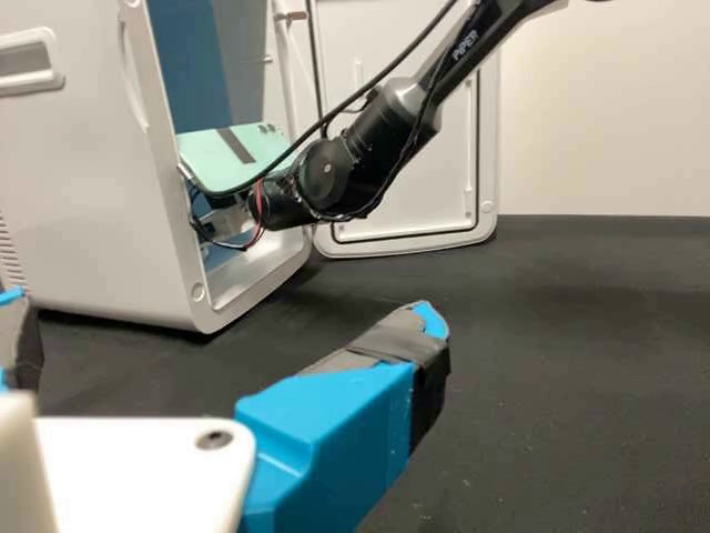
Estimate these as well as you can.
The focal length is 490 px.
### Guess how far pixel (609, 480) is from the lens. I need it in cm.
Its depth is about 28.3cm.

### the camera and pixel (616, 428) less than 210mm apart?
no

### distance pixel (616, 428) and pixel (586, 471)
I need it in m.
Straight line: 0.048m.

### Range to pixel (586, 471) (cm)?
29.0cm, roughly.

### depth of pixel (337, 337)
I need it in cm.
That's 46.8cm.

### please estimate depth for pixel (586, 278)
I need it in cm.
Somewhere near 54.2cm.

